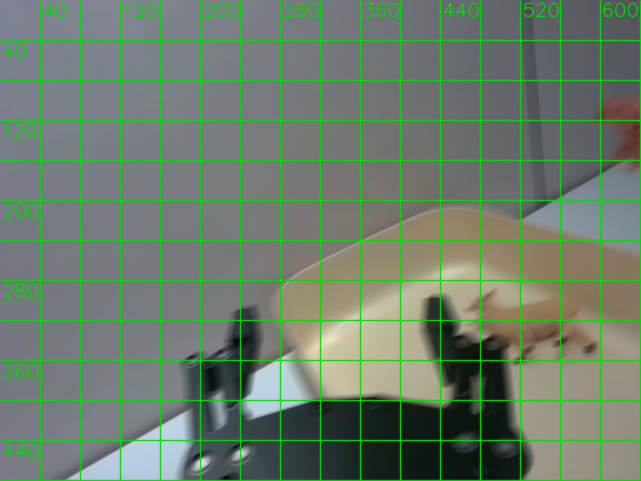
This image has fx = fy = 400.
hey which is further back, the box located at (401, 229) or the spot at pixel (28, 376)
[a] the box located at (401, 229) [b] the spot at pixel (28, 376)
a

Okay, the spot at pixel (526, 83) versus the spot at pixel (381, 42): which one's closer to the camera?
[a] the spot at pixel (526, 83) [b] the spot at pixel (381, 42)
b

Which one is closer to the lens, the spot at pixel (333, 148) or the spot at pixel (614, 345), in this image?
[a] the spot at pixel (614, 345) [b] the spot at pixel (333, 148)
a

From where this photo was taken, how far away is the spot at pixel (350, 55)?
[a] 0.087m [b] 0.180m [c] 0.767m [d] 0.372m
d

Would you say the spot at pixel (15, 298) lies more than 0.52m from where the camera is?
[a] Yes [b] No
b

